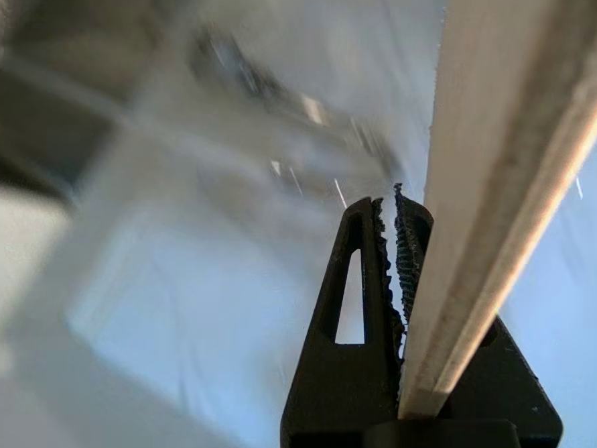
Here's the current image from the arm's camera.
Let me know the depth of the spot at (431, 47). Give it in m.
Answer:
0.610
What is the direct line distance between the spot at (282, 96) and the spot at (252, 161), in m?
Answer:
0.101
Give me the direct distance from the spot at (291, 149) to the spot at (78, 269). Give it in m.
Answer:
0.316
